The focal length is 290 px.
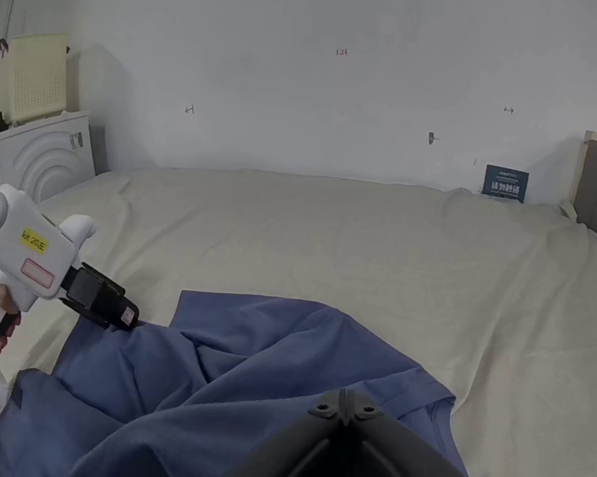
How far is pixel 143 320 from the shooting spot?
12.94 inches

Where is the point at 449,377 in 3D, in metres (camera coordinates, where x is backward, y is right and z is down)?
(-0.236, 0.144, 0.135)

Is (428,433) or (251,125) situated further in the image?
(251,125)

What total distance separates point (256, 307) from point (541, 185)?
3.637ft

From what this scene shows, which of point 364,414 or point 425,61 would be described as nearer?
point 364,414

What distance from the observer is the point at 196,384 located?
0.23 metres

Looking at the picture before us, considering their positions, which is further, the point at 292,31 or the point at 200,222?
the point at 292,31

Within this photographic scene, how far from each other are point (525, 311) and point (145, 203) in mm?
863

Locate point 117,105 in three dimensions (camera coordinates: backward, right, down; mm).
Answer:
(-1273, -967, -702)

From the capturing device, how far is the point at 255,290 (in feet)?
1.27

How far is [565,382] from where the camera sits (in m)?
0.19

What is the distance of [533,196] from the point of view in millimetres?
853

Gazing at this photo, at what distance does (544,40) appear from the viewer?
627 millimetres

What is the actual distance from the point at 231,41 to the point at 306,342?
1.19 meters

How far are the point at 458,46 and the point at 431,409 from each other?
108.1cm

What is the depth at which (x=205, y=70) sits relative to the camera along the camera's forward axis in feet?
3.53

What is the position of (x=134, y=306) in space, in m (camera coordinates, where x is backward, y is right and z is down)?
(-0.318, -0.203, 0.077)

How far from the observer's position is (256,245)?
0.50 metres

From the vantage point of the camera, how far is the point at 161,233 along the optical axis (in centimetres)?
55.4

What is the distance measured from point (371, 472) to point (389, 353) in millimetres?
216

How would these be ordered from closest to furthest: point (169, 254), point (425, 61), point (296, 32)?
point (169, 254)
point (425, 61)
point (296, 32)

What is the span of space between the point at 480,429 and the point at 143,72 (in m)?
1.66

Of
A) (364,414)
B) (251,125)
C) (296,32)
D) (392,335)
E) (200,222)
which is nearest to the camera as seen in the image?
(364,414)
